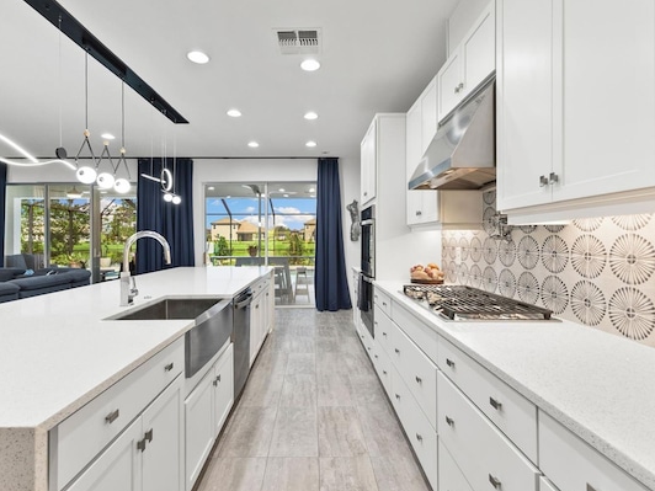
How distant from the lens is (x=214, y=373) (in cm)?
188

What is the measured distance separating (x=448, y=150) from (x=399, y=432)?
5.89 feet

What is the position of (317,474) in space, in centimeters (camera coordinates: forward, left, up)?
(178, 6, -124)

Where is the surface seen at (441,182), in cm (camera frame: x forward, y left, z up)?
(212, -73, 41)

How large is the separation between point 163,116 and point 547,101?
13.3ft

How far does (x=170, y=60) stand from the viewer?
2.63 meters

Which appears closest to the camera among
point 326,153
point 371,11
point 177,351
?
point 177,351

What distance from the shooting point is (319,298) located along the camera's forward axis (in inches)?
231

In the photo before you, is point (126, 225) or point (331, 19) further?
point (126, 225)

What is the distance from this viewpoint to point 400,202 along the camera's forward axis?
3.08 metres

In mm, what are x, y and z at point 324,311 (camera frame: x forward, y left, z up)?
(5801, 74, -1179)

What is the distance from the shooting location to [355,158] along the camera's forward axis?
5.93 metres

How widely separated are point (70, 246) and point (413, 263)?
20.9ft

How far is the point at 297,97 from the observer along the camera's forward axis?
11.3 feet

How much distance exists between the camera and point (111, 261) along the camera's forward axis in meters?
6.14

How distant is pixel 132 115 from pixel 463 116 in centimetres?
386

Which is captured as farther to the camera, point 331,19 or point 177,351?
point 331,19

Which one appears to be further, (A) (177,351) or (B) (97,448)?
(A) (177,351)

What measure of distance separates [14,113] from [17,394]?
472 centimetres

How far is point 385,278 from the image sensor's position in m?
3.08

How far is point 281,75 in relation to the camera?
2.95 meters

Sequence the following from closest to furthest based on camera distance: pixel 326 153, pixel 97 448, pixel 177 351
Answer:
1. pixel 97 448
2. pixel 177 351
3. pixel 326 153

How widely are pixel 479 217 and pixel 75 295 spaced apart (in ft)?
9.15
